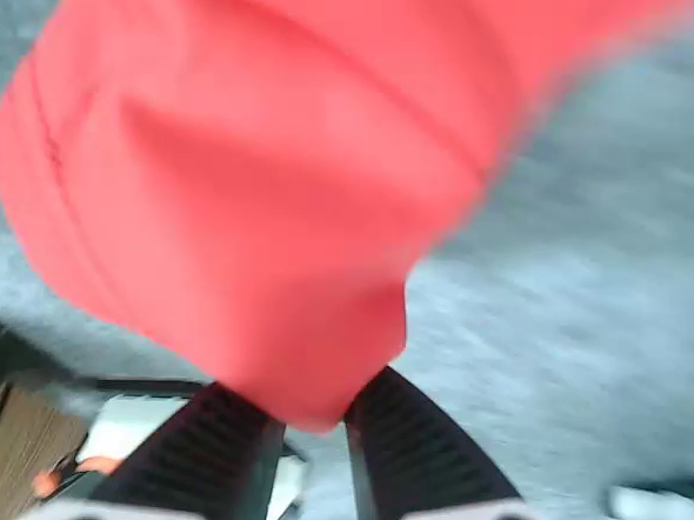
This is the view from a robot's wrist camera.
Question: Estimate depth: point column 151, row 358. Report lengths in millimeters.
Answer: 227

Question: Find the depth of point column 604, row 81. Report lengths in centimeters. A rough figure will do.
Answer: 11

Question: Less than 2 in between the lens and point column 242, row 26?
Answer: nope

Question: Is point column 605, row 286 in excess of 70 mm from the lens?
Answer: yep

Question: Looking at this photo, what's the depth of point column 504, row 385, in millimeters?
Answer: 197

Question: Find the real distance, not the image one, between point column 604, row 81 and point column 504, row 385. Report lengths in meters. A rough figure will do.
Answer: 0.12

